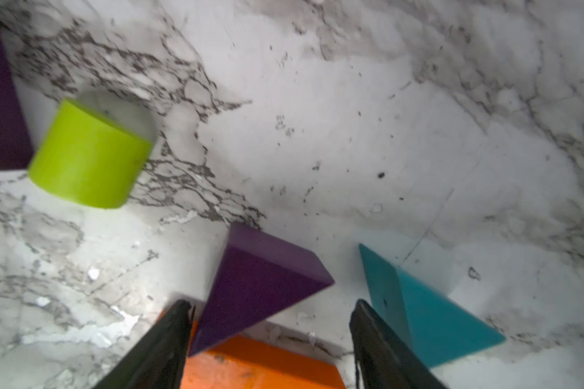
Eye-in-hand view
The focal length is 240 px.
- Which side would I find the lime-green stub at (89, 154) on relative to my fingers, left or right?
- left
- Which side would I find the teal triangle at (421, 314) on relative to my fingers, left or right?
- right
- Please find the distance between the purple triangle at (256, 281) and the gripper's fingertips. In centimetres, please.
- ~2.0 centimetres
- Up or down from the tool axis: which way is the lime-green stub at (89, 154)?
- up
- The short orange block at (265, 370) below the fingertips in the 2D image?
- yes
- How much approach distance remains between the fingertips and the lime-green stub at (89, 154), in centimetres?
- ~1.9 centimetres
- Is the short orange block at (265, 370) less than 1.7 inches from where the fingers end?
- yes
